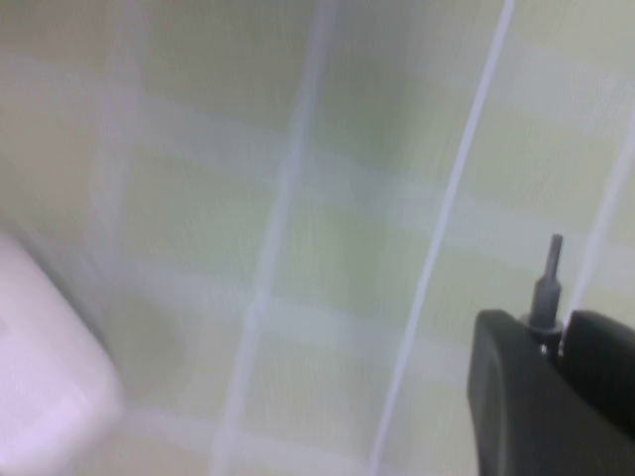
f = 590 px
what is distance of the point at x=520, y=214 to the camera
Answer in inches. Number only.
11.3
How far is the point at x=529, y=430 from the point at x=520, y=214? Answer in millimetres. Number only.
228
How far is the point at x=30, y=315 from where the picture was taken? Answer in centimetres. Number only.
24.4
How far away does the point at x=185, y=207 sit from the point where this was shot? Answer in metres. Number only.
0.268
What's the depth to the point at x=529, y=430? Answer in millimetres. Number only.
75
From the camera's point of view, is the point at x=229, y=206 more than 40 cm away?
No.
